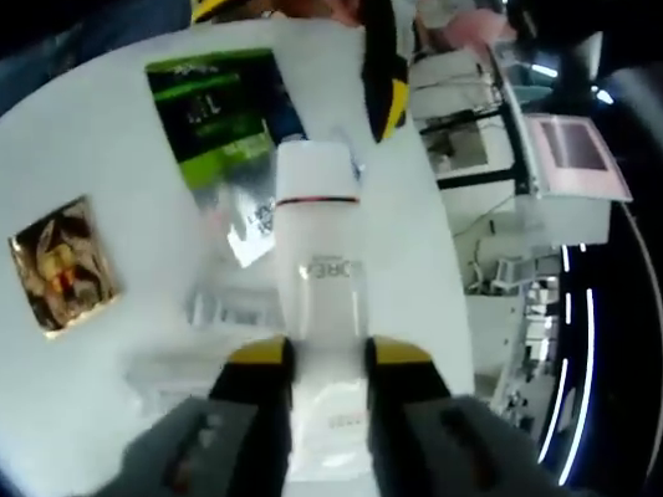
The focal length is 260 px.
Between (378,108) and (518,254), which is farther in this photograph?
(518,254)

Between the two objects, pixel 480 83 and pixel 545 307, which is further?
pixel 545 307

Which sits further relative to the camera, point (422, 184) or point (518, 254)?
point (518, 254)

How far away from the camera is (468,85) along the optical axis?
3.848 ft

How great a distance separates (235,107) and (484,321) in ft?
9.016

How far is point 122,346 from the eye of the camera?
0.111m

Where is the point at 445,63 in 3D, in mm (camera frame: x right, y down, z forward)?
(722, -1126, 1196)

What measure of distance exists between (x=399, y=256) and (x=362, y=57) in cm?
27.4

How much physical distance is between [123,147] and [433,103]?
168.2cm

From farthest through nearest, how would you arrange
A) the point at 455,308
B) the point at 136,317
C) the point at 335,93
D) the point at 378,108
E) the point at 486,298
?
1. the point at 486,298
2. the point at 455,308
3. the point at 335,93
4. the point at 378,108
5. the point at 136,317

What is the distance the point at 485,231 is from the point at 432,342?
336.3 centimetres

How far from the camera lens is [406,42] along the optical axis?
14.5 centimetres

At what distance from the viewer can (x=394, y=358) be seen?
3.66 inches

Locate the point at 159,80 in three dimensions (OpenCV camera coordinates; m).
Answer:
(-0.115, -0.109, 0.117)

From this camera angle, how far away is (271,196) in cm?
18.7

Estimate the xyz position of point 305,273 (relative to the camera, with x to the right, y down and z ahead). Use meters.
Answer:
(-0.011, 0.011, 0.109)

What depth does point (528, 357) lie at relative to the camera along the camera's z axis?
3.310m

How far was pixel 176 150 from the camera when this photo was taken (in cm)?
13.4

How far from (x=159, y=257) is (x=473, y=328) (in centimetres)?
270.8

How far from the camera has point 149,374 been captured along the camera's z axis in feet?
0.400

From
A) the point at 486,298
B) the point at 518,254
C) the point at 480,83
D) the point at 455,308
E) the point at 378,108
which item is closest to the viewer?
the point at 378,108

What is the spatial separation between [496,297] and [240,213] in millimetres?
2853

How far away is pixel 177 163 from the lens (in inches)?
5.35
